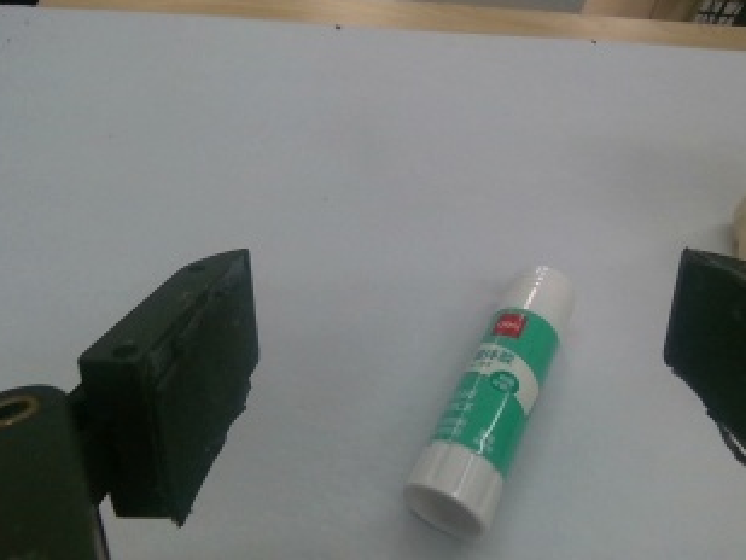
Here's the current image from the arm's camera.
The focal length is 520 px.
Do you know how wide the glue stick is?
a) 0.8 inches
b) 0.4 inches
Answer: a)
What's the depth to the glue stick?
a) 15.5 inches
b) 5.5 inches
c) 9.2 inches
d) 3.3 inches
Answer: b)
